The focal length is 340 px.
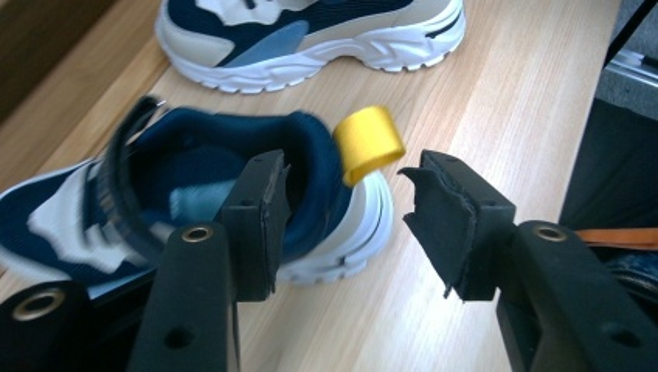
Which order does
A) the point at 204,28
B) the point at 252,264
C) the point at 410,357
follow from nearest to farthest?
the point at 252,264, the point at 410,357, the point at 204,28

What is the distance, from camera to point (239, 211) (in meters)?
0.08

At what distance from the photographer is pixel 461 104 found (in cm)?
24.9

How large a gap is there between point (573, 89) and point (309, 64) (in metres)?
0.20

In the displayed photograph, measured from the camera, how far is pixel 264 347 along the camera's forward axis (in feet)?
0.64

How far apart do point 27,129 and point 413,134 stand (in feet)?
0.92

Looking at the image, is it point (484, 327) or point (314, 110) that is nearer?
point (484, 327)

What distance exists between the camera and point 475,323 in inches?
7.82

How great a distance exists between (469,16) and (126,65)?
0.28m

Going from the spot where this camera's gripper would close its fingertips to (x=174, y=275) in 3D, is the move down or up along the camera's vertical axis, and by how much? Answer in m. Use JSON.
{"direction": "down", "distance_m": 0.021}

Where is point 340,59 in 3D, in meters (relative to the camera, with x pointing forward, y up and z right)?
(0.262, 0.099, 0.009)

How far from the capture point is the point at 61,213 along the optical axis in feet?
0.66

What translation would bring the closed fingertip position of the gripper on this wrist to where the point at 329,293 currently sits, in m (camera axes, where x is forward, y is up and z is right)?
(0.097, -0.070, -0.004)

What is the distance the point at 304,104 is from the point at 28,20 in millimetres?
218

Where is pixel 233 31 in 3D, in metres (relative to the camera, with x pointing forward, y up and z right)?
(0.215, 0.099, -0.061)

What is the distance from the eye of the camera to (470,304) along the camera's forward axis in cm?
20.2

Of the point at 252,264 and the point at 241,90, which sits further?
the point at 241,90

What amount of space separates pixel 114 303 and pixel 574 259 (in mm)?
92

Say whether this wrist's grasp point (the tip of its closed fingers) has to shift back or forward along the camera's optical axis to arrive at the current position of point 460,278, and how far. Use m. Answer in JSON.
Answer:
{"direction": "back", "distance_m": 0.021}

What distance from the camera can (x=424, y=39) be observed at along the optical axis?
23.5 centimetres

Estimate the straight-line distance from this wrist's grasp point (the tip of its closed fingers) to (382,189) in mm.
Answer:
115

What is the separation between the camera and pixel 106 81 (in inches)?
10.04

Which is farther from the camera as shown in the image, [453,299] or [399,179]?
[399,179]

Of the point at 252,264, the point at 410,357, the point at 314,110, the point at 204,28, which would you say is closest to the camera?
the point at 252,264

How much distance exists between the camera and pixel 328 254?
201 mm

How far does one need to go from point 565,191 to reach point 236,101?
0.786 ft

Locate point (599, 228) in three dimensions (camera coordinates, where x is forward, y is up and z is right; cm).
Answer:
(27.6, -3.5, 22.3)
